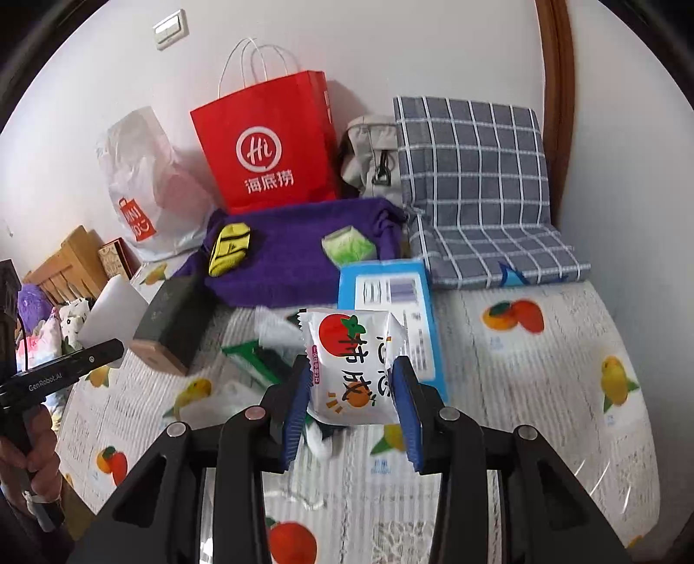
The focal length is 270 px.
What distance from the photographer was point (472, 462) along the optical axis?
5.2 centimetres

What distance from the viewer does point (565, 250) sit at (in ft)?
0.982

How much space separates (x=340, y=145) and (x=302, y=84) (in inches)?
6.33

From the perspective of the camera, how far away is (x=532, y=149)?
0.321 m

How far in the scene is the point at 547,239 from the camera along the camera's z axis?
326mm

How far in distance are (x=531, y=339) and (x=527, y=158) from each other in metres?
0.300

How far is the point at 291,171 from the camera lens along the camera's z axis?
42.0cm

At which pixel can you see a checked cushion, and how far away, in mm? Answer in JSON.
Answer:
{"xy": [473, 173], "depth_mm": 346}

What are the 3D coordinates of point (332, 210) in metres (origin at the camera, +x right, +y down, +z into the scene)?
(-0.034, -0.147, 0.450)

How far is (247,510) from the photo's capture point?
0.039 meters

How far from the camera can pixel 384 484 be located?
7.03 inches

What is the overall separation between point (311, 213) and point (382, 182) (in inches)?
5.34

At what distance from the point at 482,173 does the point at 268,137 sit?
34.9 cm

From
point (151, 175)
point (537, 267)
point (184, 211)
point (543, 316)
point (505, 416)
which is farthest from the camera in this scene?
point (184, 211)

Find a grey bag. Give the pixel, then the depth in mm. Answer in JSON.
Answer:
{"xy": [373, 156], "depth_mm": 412}

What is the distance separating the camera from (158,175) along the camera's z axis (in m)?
0.353

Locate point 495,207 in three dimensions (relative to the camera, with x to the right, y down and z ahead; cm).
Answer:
(23.0, -14.0, 36.9)

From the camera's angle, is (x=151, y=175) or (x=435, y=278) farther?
(x=151, y=175)

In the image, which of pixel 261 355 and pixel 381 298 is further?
pixel 261 355
